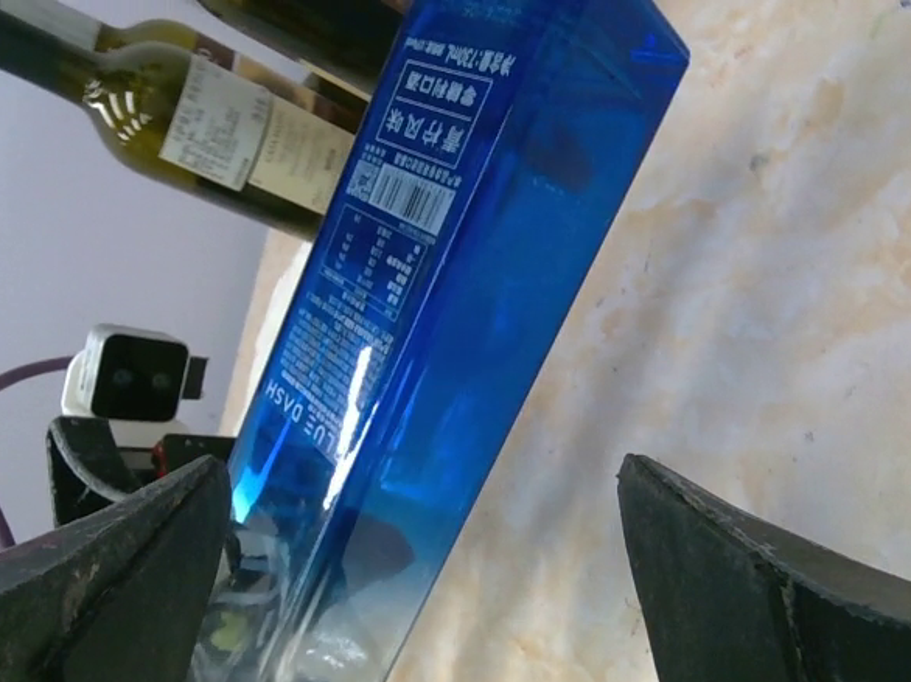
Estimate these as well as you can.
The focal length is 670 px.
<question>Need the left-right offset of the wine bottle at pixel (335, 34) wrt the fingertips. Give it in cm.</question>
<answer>left 3.9 centimeters</answer>
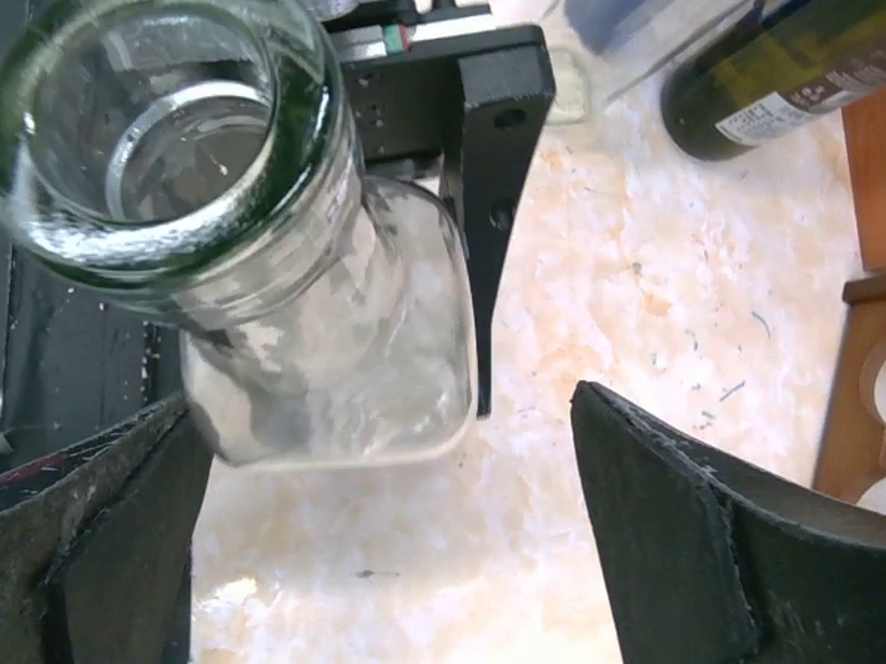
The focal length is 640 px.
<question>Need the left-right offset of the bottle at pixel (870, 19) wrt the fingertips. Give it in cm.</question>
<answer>right 21.9 centimeters</answer>
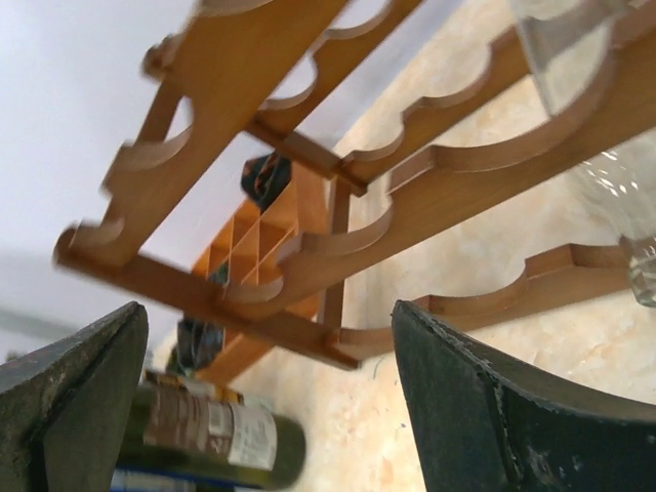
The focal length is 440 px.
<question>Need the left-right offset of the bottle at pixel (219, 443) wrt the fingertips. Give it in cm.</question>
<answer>left 5.1 centimeters</answer>
